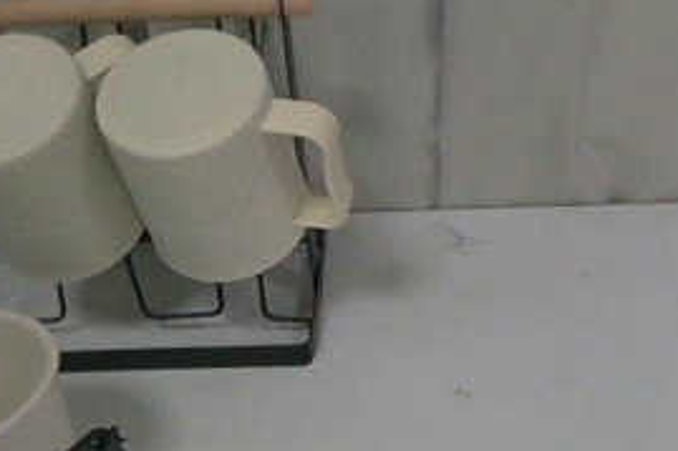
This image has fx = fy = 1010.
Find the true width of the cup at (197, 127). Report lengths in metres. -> 0.089 m
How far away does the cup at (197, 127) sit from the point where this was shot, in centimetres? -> 42.2 cm
